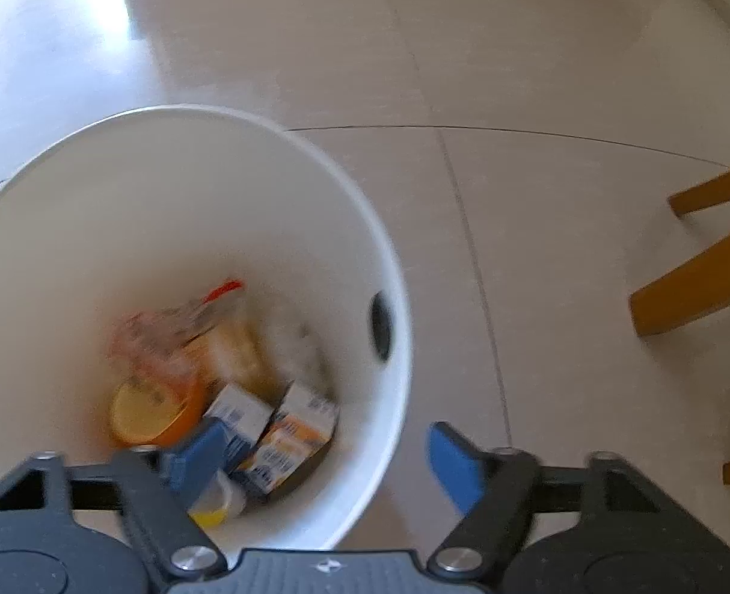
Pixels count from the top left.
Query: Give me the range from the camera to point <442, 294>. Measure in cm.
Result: 47.8
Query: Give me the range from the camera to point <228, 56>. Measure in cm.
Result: 57.1
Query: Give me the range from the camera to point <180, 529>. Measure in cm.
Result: 5.9
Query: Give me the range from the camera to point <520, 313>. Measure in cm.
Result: 48.4
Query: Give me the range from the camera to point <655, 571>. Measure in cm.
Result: 4.5
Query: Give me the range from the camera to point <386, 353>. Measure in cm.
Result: 19.5
